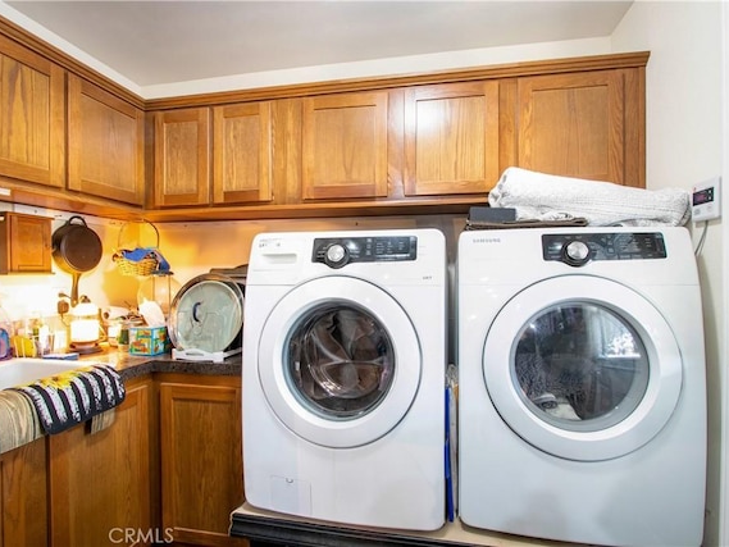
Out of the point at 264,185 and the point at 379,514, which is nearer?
the point at 379,514

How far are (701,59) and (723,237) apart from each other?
0.58m

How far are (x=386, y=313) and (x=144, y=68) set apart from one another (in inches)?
82.2

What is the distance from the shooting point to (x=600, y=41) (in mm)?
1779

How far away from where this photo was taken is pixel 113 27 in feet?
5.70

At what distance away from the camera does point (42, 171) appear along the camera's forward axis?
150 centimetres

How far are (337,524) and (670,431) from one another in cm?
96

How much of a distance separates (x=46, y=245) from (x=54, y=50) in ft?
2.79

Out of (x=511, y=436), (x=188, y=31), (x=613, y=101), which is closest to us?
(x=511, y=436)

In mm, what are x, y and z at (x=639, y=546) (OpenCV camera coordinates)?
(731, 724, 936)

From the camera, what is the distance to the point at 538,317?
3.39 ft

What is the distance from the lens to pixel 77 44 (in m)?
1.87

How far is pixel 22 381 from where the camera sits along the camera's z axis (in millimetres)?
1564

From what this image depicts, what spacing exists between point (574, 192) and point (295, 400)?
3.71ft

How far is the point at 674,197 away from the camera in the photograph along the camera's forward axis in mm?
1111

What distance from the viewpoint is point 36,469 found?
3.89 feet

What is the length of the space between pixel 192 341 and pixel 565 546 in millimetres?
1600

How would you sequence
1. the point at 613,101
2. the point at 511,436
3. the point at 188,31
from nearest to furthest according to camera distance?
the point at 511,436 < the point at 613,101 < the point at 188,31

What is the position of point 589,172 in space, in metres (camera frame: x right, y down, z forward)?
(0.96, -0.43, 1.50)

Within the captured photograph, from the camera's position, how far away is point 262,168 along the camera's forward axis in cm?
181

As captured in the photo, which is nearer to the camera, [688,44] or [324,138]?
[688,44]

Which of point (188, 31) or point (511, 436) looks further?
point (188, 31)

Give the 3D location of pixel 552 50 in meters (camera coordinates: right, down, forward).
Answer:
(0.97, -1.14, 1.83)
